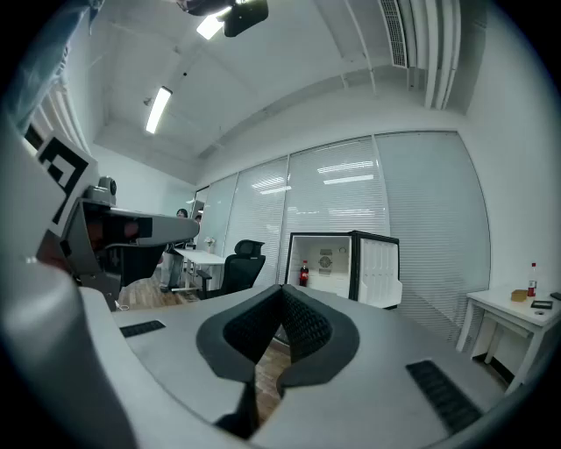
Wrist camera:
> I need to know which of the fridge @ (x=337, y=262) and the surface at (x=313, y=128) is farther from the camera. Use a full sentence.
Depth comparison of the fridge @ (x=337, y=262) and the surface at (x=313, y=128): the farther is the surface at (x=313, y=128).
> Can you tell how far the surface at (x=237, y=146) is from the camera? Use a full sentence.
The range from the camera to the surface at (x=237, y=146) is 2.71 m.
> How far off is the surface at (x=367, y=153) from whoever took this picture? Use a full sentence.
The z-distance from the camera to the surface at (x=367, y=153) is 1.21 m.
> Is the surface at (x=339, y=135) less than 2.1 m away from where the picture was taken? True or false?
true
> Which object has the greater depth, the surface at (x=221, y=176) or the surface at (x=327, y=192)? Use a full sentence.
Comparing the surface at (x=327, y=192) and the surface at (x=221, y=176), the more distant object is the surface at (x=221, y=176).
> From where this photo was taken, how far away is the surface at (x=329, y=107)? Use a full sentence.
Relative to the camera, the surface at (x=329, y=107) sits at a depth of 1.58 m.
